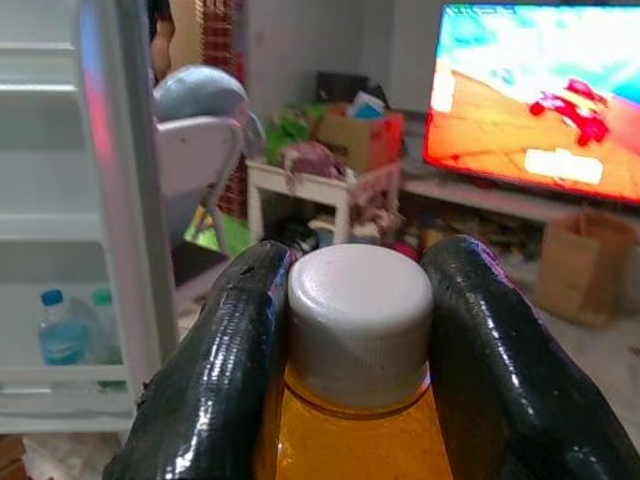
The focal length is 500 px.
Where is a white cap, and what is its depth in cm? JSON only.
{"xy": [360, 297], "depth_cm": 8.4}
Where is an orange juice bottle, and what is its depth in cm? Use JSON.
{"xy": [362, 470], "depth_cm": 9.4}
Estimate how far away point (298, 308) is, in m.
0.083
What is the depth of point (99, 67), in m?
0.612
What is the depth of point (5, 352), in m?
0.842
